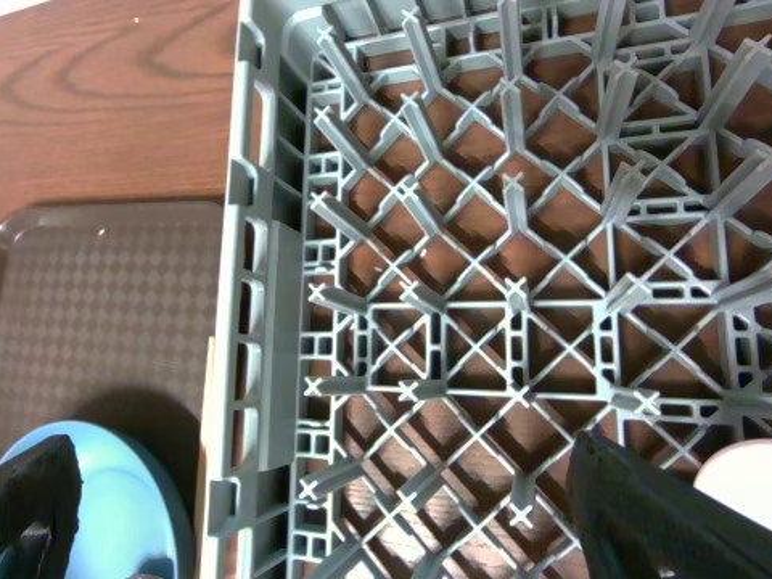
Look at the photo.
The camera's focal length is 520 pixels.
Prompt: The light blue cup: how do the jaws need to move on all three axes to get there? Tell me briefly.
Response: The move is 15.4 centimeters left, 27.9 centimeters down and 21.6 centimeters forward.

